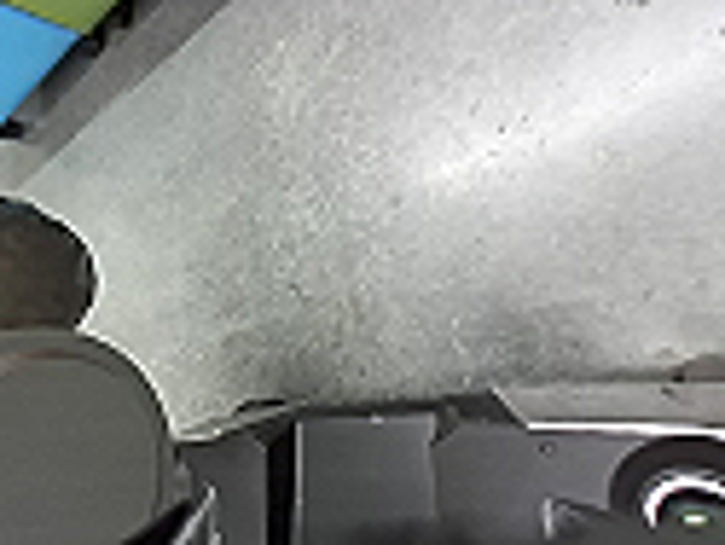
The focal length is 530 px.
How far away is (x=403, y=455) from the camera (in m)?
0.503

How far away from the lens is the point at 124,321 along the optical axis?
113.6 cm

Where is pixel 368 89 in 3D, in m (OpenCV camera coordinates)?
(0.008, -0.283, 0.816)

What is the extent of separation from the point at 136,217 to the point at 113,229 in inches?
3.70

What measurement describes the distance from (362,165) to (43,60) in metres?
0.890

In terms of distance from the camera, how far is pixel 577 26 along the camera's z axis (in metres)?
0.671

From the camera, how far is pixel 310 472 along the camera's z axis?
55.7cm

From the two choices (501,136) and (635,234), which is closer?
(635,234)

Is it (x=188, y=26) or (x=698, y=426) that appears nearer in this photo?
(x=698, y=426)

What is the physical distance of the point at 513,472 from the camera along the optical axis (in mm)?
396

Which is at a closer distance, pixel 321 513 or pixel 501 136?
pixel 321 513

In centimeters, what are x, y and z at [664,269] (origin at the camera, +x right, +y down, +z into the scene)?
(32.5, -0.3, 60.4)

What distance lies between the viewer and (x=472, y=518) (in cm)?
40.7

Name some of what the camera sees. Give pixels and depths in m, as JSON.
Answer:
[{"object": "rounded trash bag", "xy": [2, 275], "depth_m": 0.447}]

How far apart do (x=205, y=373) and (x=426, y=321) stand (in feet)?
1.533

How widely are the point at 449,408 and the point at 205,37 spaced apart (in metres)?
0.905

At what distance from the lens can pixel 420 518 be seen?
18.62 inches

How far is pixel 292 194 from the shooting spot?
887 mm
